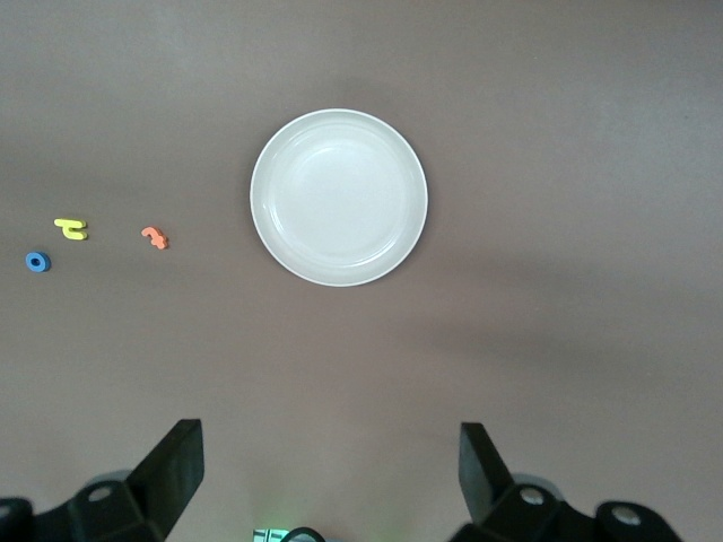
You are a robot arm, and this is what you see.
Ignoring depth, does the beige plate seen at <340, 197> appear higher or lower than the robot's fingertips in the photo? higher
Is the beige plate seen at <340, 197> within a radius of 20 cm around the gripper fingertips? no
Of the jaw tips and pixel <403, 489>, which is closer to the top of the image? the jaw tips
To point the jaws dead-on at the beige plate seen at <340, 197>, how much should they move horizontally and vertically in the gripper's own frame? left: 1.4 cm, up: 10.7 cm
